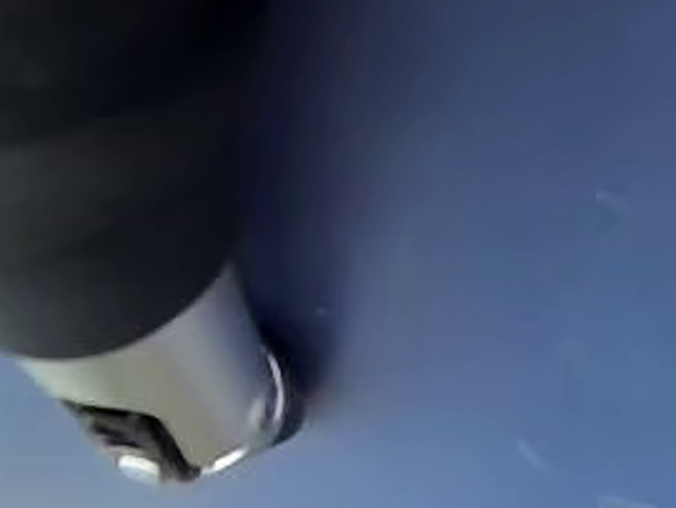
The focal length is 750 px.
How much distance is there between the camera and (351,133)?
0.245 ft

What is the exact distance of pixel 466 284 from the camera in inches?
3.14

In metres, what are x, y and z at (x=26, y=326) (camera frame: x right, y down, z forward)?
(-0.030, 0.007, 0.074)

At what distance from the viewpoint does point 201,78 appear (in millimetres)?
64

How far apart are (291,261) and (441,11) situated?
0.115ft

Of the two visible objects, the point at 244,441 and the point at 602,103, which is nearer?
the point at 602,103

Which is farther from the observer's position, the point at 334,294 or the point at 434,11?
the point at 334,294

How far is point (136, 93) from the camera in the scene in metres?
0.060

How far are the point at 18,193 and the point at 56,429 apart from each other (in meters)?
0.080

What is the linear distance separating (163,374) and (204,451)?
1.5cm

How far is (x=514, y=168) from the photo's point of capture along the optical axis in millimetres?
70

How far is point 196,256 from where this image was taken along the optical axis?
0.254 feet

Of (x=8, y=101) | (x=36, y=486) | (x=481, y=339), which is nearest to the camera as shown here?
(x=8, y=101)

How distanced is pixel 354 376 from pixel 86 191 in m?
0.043

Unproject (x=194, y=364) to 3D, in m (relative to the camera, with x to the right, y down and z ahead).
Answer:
(-0.016, 0.012, 0.083)

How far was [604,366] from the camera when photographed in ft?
0.255

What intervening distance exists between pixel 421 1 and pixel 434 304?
33 mm

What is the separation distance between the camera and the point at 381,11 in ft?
0.218

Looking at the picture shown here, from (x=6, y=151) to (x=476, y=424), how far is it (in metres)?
0.060

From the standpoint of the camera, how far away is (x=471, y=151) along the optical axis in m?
0.071

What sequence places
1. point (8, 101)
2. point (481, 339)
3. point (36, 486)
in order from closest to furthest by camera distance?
point (8, 101)
point (481, 339)
point (36, 486)

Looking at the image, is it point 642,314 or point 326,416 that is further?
point 326,416

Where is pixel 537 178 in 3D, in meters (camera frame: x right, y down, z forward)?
(0.018, -0.007, 0.070)
